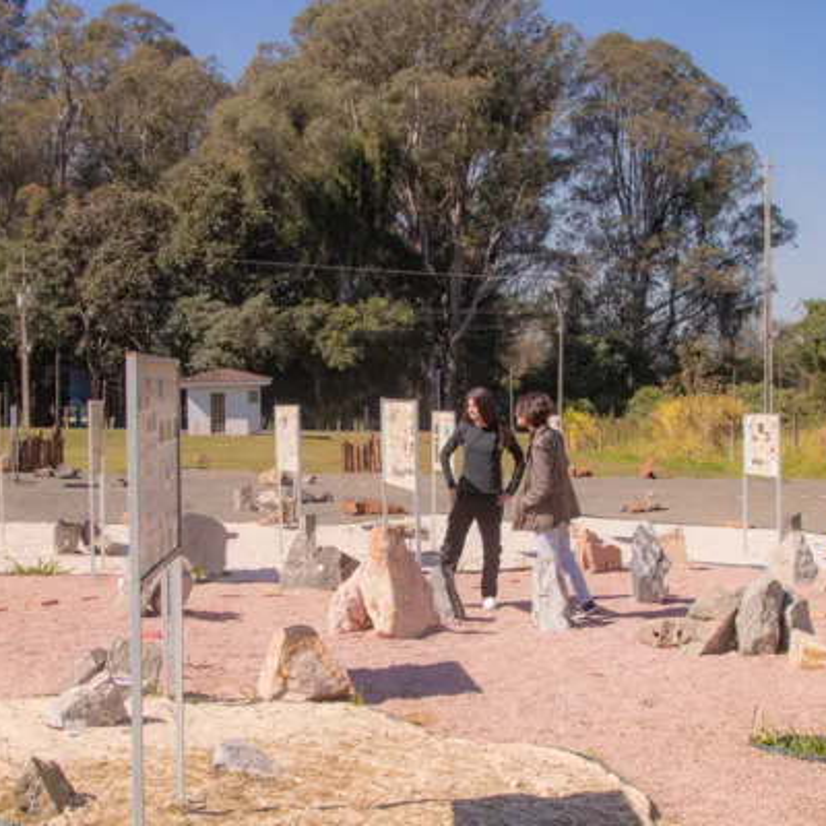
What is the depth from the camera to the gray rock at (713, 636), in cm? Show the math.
Opposite edges: (685, 646), (735, 630)
Real size across the view: about 32.3 cm
Size in pixels = sqrt((735 - 685)^2 + (646 - 630)^2) = 52 px
Focal length: about 1270 px
Depth = focal length * real size / size in pixels = 1270 * 32.3 / 52 = 788.9 cm
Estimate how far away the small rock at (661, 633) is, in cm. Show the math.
Opposite edges: (639, 634), (685, 632)
Real size across the view: about 29.0 cm
Size in pixels = sqrt((685 - 639)^2 + (634 - 632)^2) = 46 px
Depth = focal length * real size / size in pixels = 1270 * 29.0 / 46 = 800.7 cm
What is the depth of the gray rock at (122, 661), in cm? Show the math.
Opposite edges: (146, 639), (146, 694)
Real size across the view: about 27.6 cm
Size in pixels = 694 - 639 = 55 px
Depth = focal length * real size / size in pixels = 1270 * 27.6 / 55 = 637.3 cm
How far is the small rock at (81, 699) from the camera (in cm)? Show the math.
Opposite edges: (44, 714), (127, 708)
Real size across the view: about 37.1 cm
Size in pixels = sqrt((127 - 44)^2 + (714 - 708)^2) = 83 px
Depth = focal length * real size / size in pixels = 1270 * 37.1 / 83 = 567.7 cm
